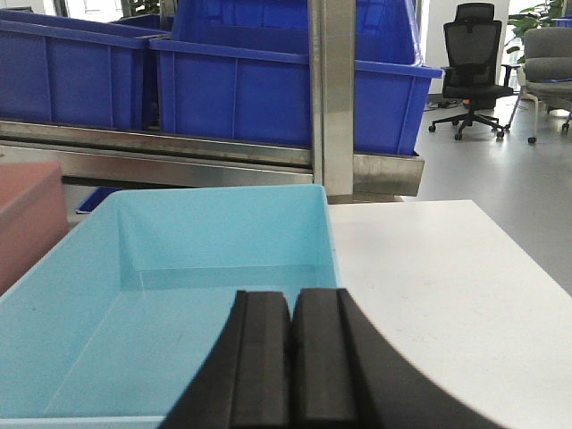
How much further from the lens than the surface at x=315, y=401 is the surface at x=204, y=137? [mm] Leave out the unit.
660

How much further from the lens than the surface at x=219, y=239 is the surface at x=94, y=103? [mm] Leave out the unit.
220

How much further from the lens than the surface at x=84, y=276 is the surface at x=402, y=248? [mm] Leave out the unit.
140

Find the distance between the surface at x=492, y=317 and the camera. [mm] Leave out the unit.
433

